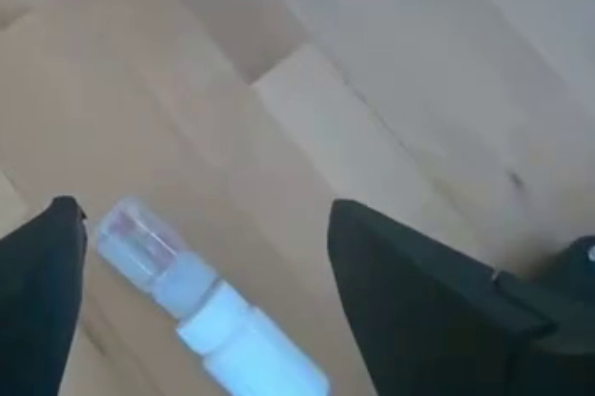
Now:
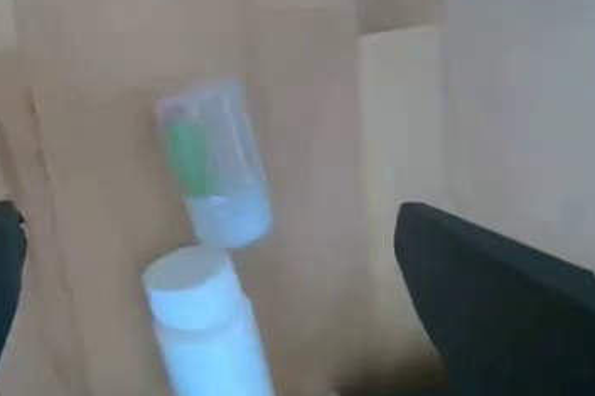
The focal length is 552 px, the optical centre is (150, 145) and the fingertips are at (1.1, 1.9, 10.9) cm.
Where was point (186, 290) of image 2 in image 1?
[197, 315]
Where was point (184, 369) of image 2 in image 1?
[231, 379]
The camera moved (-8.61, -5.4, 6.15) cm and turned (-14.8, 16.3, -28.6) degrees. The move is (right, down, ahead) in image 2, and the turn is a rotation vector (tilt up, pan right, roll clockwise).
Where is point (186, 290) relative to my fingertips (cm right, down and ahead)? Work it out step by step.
In image 1: (197, 315)
Lens distortion: small
With the camera's turn undone = (197, 315) rotated by (14.8, -16.3, 28.6) degrees = (-7, 138)
Disparity in x = -7 - 186 = -193 px
Pixels from centre = -7 - 150 = -157 px
Depth = (focal length * move right - pixels from centre * move ahead) / disparity = (552 * (-8.61) - (-157) * 6.15) / (-193) = (-4752.72 - (-965.55)) / (-193) = -3787.17 / (-193) = 19.6 cm
Right of the camera = (x - centre x) * depth / focal length = (186 - 150) * 19.6 / 552 = 1.3 cm
Down from the camera = (y - centre y) * depth / focal length = (290 - 145) * 19.6 / 552 = 5.1 cm
From the fingertips = (right, down, depth) - fingertips = (1.3, 5.1, 19.6) - (1.1, 1.9, 10.9) = (0.2, 3.2, 8.7) cm
Between the fingers? no
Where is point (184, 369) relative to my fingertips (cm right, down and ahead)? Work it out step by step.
In image 1: (231, 379)
Lens distortion: small
With the camera's turn undone = (231, 379) rotated by (14.8, -16.3, 28.6) degrees = (-4, 204)
Disparity in x = -4 - 184 = -188 px
Pixels from centre = -4 - 150 = -154 px
Depth = (focal length * move right - pixels from centre * move ahead) / disparity = (552 * (-8.61) - (-154) * 6.15) / (-188) = (-4752.72 - (-947.1)) / (-188) = -3805.62 / (-188) = 20.2 cm
Right of the camera = (x - centre x) * depth / focal length = (184 - 150) * 20.2 / 552 = 1.2 cm
Down from the camera = (y - centre y) * depth / focal length = (369 - 145) * 20.2 / 552 = 8.2 cm
From the fingertips = (right, down, depth) - fingertips = (1.2, 8.2, 20.2) - (1.1, 1.9, 10.9) = (0.1, 6.3, 9.3) cm
Between the fingers? no
